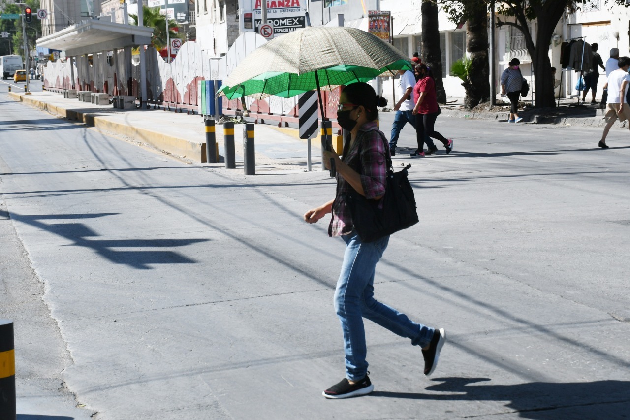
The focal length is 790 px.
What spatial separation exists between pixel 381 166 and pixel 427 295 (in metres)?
2.32

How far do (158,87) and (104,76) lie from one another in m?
10.2

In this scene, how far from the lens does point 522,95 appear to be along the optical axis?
2388 centimetres

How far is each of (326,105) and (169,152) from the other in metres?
4.17

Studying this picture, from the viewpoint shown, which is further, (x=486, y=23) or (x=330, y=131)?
(x=486, y=23)

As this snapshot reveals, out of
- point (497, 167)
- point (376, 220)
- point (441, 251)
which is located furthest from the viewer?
point (497, 167)

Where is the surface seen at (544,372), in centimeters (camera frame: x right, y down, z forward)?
(133, 94, 460)

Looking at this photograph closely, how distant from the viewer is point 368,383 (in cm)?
437

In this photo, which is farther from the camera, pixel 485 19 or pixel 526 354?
pixel 485 19

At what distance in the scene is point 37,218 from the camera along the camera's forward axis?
34.1ft

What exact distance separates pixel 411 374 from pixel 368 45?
1959mm

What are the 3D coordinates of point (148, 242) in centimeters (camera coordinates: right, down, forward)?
(-181, 35, 865)

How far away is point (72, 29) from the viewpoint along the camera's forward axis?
36.4 m

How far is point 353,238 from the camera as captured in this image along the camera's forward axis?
4.31 metres

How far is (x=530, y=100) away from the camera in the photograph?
2989 cm

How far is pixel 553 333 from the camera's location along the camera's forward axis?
5254 mm

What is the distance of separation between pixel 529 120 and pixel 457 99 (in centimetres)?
1311

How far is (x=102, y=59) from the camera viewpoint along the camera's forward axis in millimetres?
42625

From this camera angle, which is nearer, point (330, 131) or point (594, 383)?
point (594, 383)

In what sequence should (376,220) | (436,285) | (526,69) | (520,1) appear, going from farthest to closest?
1. (526,69)
2. (520,1)
3. (436,285)
4. (376,220)

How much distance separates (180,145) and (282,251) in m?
10.1

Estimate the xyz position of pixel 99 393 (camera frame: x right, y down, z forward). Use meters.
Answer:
(-1.24, 1.05, 4.56)

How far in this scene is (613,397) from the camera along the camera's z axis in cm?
423
